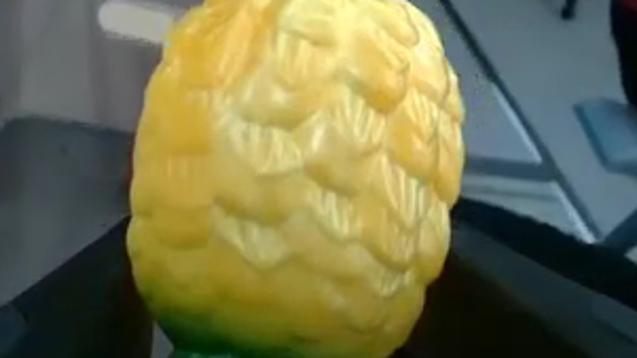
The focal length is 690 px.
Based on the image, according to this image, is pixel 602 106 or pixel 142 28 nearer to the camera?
pixel 142 28

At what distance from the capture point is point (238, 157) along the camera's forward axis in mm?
74

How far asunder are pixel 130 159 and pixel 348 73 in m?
0.239

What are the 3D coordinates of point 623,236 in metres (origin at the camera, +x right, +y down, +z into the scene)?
(0.396, 0.072, 0.981)

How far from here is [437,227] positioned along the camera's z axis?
0.085 m

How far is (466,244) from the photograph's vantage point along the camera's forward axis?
9.5 centimetres

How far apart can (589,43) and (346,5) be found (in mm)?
3359

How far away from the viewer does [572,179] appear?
2.278m

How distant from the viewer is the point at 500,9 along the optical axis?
3.010 m

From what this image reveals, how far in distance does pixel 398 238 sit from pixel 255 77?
0.024 m

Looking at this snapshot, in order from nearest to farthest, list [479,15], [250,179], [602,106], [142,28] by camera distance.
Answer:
[250,179]
[142,28]
[602,106]
[479,15]

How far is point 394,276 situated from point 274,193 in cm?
1.7

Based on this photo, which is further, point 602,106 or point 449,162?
point 602,106

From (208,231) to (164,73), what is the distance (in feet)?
0.071

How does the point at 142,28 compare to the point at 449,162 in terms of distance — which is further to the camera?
the point at 142,28

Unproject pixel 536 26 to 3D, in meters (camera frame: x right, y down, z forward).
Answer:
(0.917, -0.658, 3.052)

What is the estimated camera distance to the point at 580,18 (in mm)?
3335

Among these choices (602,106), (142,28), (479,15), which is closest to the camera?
(142,28)

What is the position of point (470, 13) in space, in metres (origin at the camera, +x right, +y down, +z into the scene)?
(0.603, -0.671, 2.839)

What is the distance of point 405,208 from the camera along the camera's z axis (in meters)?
0.080

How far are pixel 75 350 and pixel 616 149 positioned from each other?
749 millimetres

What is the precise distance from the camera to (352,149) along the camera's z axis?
7.7 cm

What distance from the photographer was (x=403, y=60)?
0.083 metres
